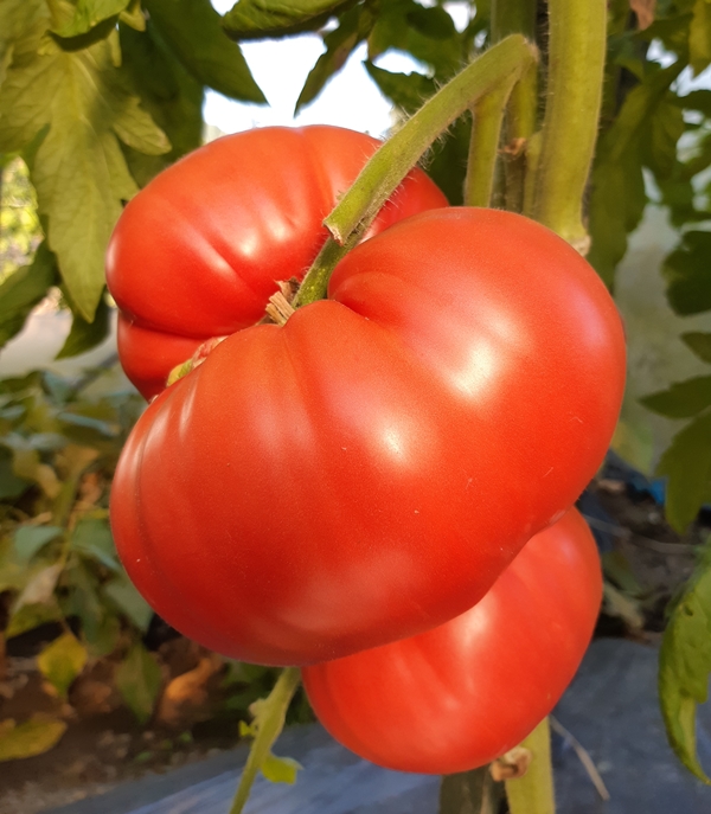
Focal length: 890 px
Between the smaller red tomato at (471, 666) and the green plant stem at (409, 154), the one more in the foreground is the green plant stem.
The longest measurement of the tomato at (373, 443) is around 10.3 centimeters.
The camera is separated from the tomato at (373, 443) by 16.1 centimeters.
